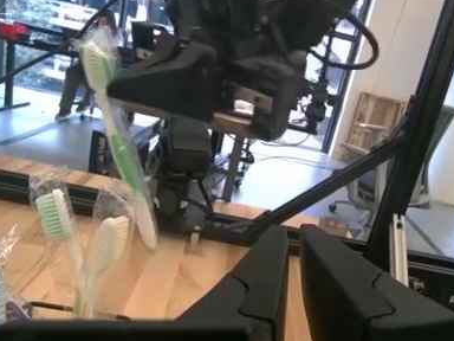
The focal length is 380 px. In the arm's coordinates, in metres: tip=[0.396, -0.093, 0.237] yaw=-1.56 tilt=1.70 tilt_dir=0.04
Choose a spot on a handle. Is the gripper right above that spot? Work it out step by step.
Handle: at (136, 187)
Spot straight below the gripper: below the image
Offset right in the image ≈ -0.093 m
Offset up in the image ≈ 0.174 m
Image right, in the arm's axes = (cos(yaw), sin(yaw)) = (cos(-1.56), sin(-1.56)) = (0.011, -1.000)
Image up, in the arm's axes = (-sin(yaw), cos(yaw)) = (1.000, 0.011)
Move = offset right × image right + offset up × image up = -0.093 × (0.011, -1.000) + 0.174 × (1.000, 0.011) = (0.173, 0.095) m
New position = tip + move = (0.396, -0.093) + (0.173, 0.095) = (0.569, 0.002) m
Length of the move = √(0.173² + 0.095²) = 0.197 m
Lined up (within 0.02 m)? 0.197 ≥ 0.02, so no
